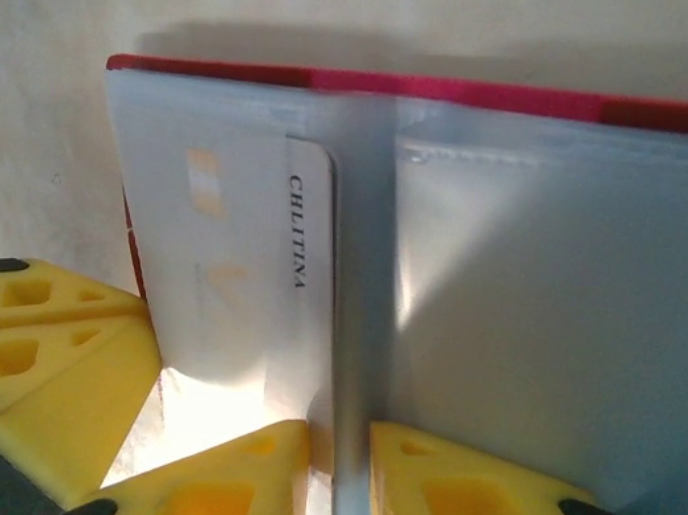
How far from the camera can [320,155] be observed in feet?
0.228

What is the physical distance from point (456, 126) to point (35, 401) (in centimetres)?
8.9

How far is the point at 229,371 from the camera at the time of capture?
0.340 ft

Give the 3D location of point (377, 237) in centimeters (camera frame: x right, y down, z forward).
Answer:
(0.5, -0.3, 7.4)

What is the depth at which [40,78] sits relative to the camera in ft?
0.507

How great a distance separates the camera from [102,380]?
11.0 cm

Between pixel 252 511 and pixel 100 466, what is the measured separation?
6.4 centimetres

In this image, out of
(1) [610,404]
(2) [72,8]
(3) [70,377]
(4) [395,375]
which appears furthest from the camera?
(2) [72,8]

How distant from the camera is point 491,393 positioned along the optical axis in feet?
0.234

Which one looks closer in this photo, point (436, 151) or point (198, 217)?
point (436, 151)

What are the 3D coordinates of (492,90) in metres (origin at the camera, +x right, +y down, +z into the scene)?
(0.018, -0.020, 0.063)

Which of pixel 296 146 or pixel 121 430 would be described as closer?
pixel 296 146

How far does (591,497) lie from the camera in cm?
6.7

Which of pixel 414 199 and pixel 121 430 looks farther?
pixel 121 430

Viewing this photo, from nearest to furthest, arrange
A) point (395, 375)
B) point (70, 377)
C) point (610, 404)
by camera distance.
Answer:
point (610, 404) → point (395, 375) → point (70, 377)

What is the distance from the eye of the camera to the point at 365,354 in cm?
8.2

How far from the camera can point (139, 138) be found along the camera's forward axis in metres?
0.096

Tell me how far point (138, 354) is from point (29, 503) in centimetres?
3.5

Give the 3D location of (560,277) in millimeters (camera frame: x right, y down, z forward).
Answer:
(25, 2, 61)

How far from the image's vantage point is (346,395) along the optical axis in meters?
0.085

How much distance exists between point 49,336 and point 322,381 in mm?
64

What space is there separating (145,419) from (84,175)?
7.9cm
